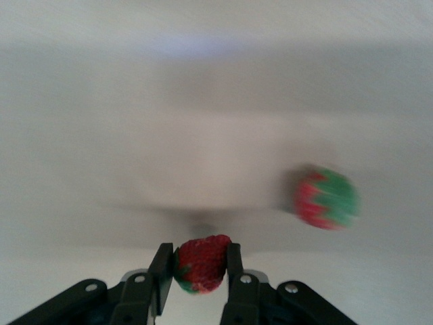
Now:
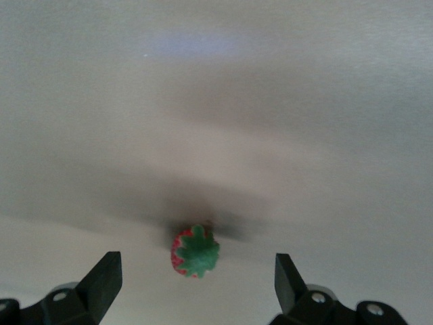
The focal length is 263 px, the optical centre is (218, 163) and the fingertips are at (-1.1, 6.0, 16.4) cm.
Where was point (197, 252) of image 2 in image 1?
[338, 194]
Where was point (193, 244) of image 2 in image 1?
[330, 186]
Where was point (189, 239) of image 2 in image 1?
[323, 182]
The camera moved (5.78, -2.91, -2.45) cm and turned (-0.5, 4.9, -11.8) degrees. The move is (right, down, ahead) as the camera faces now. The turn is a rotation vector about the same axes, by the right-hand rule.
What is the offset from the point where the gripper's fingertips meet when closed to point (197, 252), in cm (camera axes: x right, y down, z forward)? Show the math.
Match in image 1: (338, 194)
Lens distortion: small
Without the rotation = (338, 194) rotated by (0.5, -4.9, 11.8) degrees = (304, 212)
Disparity in x = 304 − 197 = 107 px
Pixels from centre = 304 − 218 = 86 px
Depth = (focal length × move right − pixels from centre × move ahead) ÷ disparity = (263 × 5.78 − 86 × (-2.45)) ÷ 107 = (1520.14 − (-210.7)) ÷ 107 = 1730.84 ÷ 107 = 16.2 cm
Right of the camera = (x − centre x) × depth ÷ focal length = (197 − 218) × 16.2 ÷ 263 = -1.3 cm
Down from the camera = (y − centre y) × depth ÷ focal length = (252 − 163) × 16.2 ÷ 263 = 5.5 cm
From the fingertips = (right, down, depth) − fingertips = (-1.3, 5.5, 16.2) − (-1.1, 6.0, 16.4) = (-0.2, -0.5, -0.2) cm
If I closed now, would that point be between the fingertips? yes
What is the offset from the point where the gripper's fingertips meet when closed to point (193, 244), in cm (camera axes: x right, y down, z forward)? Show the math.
Match in image 1: (330, 186)
Lens distortion: small
Without the rotation = (330, 186) rotated by (0.5, -4.9, 11.8) degrees = (298, 202)
Disparity in x = 298 − 193 = 105 px
Pixels from centre = 298 − 218 = 80 px
Depth = (focal length × move right − pixels from centre × move ahead) ÷ disparity = (263 × 5.78 − 80 × (-2.45)) ÷ 105 = (1520.14 − (-196)) ÷ 105 = 1716.14 ÷ 105 = 16.3 cm
Right of the camera = (x − centre x) × depth ÷ focal length = (193 − 218) × 16.3 ÷ 263 = -1.5 cm
Down from the camera = (y − centre y) × depth ÷ focal length = (244 − 163) × 16.3 ÷ 263 = 5.0 cm
From the fingertips = (right, down, depth) − fingertips = (-1.5, 5.0, 16.3) − (-1.1, 6.0, 16.4) = (-0.4, -1.0, -0.1) cm
If I closed now, would that point be between the fingertips? yes
